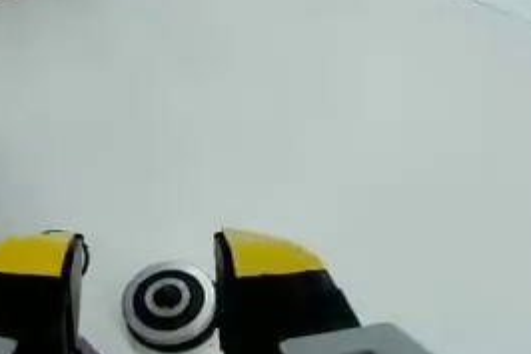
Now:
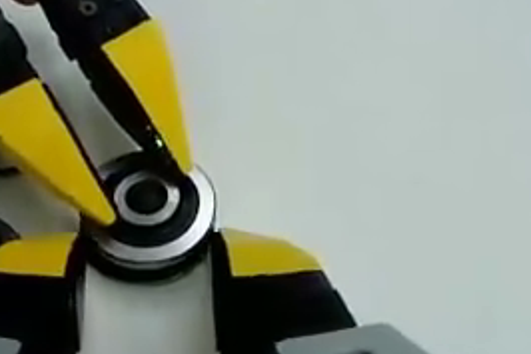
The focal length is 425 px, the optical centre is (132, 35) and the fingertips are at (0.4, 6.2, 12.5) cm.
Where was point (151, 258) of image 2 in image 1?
[171, 336]
